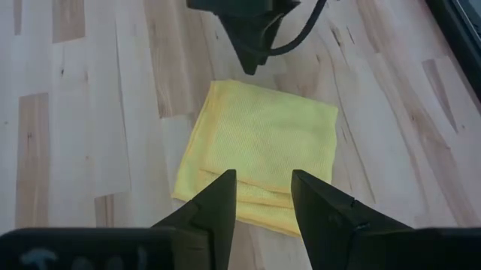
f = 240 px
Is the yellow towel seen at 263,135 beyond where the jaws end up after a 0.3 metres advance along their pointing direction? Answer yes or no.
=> No
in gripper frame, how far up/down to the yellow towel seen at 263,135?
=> Down 0.048 metres
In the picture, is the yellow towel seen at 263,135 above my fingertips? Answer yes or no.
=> Yes
